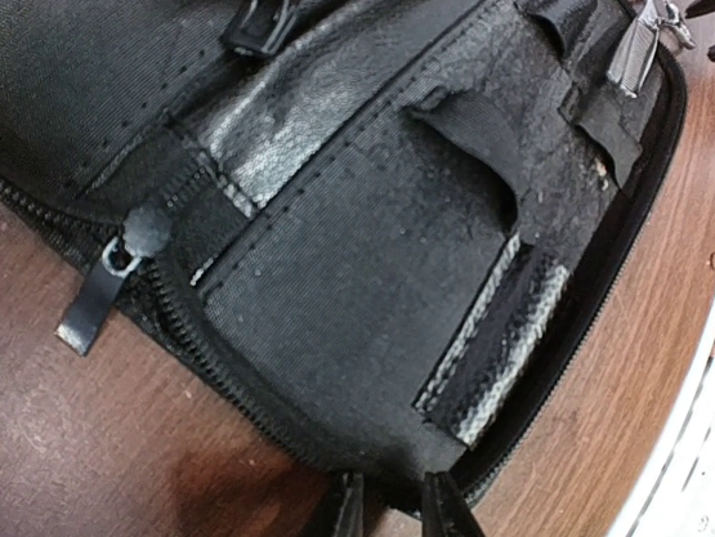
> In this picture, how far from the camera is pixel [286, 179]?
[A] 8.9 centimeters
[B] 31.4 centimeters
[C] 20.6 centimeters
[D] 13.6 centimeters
[A]
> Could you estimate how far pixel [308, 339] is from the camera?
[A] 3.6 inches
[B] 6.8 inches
[A]
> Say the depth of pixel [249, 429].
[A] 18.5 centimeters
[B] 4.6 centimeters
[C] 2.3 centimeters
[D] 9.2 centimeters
[D]
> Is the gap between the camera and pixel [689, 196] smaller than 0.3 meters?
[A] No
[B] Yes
[B]
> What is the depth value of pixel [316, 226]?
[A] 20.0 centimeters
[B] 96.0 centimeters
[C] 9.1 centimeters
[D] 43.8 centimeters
[C]
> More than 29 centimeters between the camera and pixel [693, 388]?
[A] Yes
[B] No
[B]
